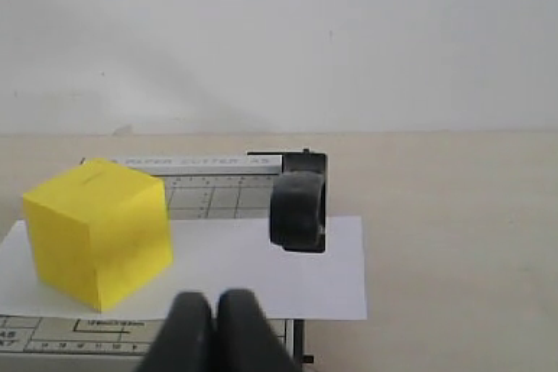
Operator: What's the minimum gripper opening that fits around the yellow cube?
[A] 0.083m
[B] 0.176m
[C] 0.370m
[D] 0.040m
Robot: A
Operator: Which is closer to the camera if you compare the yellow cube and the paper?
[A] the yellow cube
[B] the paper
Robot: A
